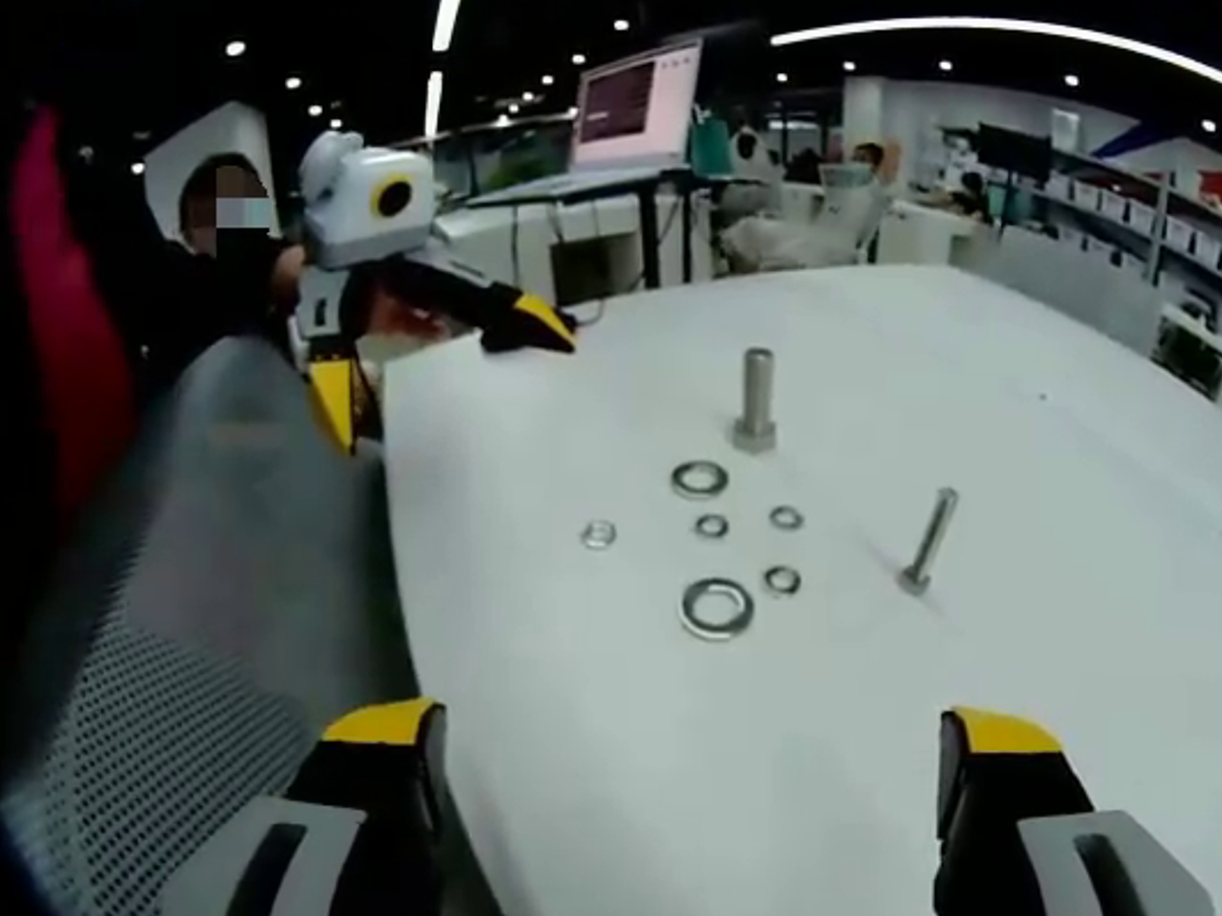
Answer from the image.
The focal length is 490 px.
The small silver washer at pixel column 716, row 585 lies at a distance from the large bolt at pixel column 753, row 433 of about 12.3 cm.
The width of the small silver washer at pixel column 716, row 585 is 3.4 cm.
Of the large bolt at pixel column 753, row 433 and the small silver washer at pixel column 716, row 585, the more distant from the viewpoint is the large bolt.
